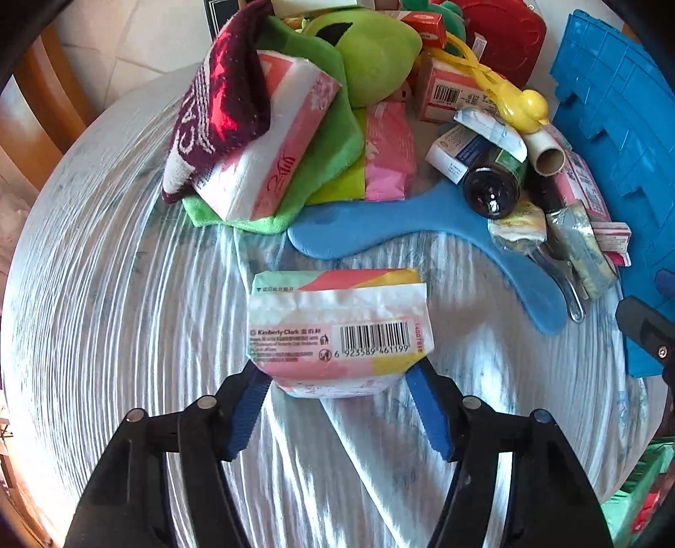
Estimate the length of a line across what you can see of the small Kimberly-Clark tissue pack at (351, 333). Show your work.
Physical span: about 6.6 cm
Opposite edges: (246, 336), (432, 331)
Span in the image = sqrt((432 - 246)^2 + (336 - 331)^2) = 186 px
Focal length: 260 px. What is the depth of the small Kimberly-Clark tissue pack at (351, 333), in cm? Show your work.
Depth = focal length * physical span / span in the image = 260 * 6.6 / 186 = 9.2 cm
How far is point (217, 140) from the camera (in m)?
0.110
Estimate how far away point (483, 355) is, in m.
0.164
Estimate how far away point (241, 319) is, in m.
0.172
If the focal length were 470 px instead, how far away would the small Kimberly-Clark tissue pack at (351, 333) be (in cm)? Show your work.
Depth = focal length * physical span / span in the image = 470 * 6.6 / 186 = 16.7 cm
